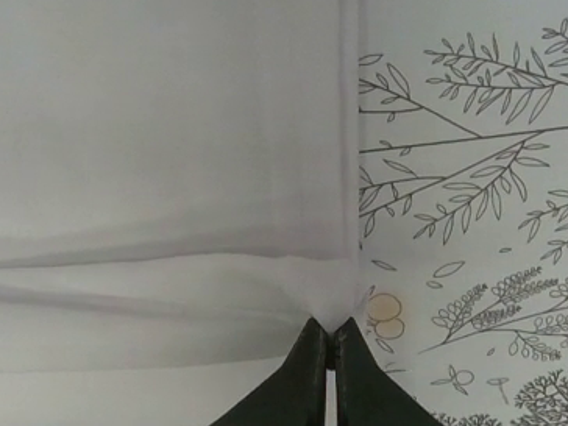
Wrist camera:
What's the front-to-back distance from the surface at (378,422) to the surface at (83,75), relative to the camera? 0.071 m.
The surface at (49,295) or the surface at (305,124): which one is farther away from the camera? The surface at (49,295).
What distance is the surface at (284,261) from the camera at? 0.168 m.
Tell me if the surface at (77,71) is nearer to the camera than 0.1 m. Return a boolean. False
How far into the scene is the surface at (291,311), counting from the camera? 0.174 m.
